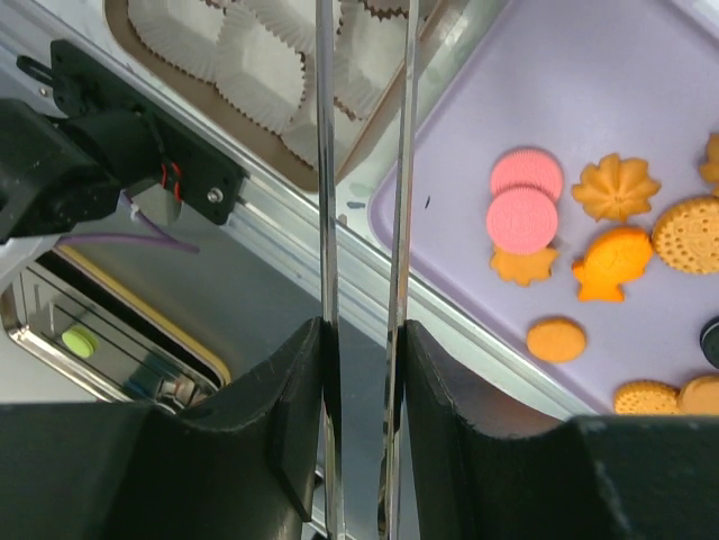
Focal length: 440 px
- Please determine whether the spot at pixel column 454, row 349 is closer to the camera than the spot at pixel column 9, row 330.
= Yes
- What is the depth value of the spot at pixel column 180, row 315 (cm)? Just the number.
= 54.3
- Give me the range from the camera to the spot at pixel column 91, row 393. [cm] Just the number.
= 70.6
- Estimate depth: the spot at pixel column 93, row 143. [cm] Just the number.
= 32.7
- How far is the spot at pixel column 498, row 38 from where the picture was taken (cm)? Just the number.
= 24.5
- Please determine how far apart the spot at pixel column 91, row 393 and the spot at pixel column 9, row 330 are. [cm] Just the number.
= 15.1
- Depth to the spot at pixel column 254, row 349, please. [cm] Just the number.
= 51.8
